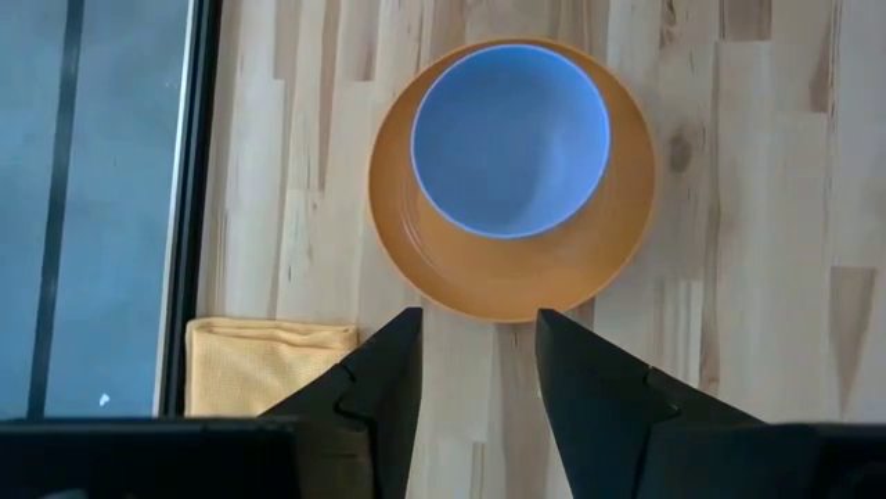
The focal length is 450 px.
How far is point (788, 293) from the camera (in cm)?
37.0
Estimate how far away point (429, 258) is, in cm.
43.0
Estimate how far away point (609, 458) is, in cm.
7.4
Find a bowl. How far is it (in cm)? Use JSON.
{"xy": [508, 140], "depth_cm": 38.7}
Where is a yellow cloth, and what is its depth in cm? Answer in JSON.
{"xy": [256, 359], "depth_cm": 43.8}
